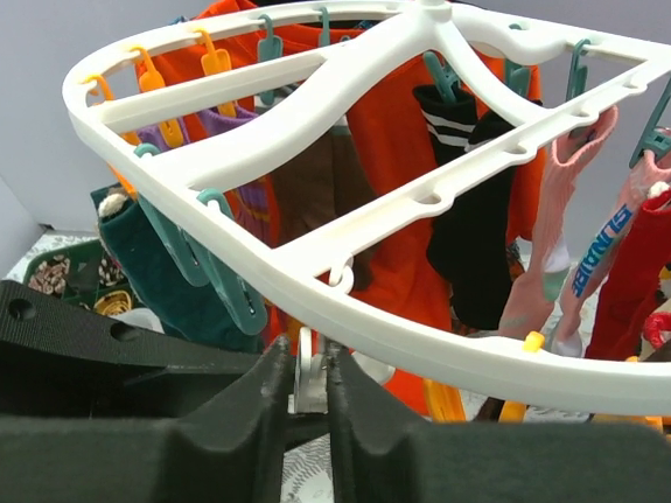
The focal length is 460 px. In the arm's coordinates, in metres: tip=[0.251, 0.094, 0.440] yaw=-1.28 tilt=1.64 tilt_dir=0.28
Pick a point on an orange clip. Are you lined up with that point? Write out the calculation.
Orange clip: at (216, 63)
Where the gripper would land if lowered vertically: (307, 344)
Gap right in the picture: about -0.080 m
Gap up in the picture: about 0.303 m
Picture right, in the arm's axes = (cos(yaw), sin(yaw)) = (cos(-1.28), sin(-1.28)) = (0.287, -0.958)
Picture up, in the arm's axes = (-sin(yaw), cos(yaw)) = (0.958, 0.287)
Move = gap right * picture right + gap up * picture up = -0.080 * (0.287, -0.958) + 0.303 * (0.958, 0.287) = (0.267, 0.164) m
New position = tip + move = (0.251, 0.094) + (0.267, 0.164) = (0.518, 0.258) m
Length of the move = sqrt(0.267^2 + 0.164^2) = 0.313 m
Lined up (within 0.02 m)? 0.313 >= 0.02, so no
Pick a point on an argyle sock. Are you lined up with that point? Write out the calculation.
Argyle sock: at (536, 291)
Where the gripper would land if lowered vertically: (307, 344)
Gap right in the picture: about 0.204 m
Gap up in the picture: about 0.248 m
Picture right, in the arm's axes = (cos(yaw), sin(yaw)) = (cos(-1.28), sin(-1.28)) = (0.287, -0.958)
Picture up, in the arm's axes = (-sin(yaw), cos(yaw)) = (0.958, 0.287)
Move = gap right * picture right + gap up * picture up = 0.204 * (0.287, -0.958) + 0.248 * (0.958, 0.287) = (0.296, -0.124) m
New position = tip + move = (0.251, 0.094) + (0.296, -0.124) = (0.547, -0.030) m
Length of the move = sqrt(0.296^2 + (-0.124)^2) = 0.321 m
Lined up (within 0.02 m)? 0.321 >= 0.02, so no
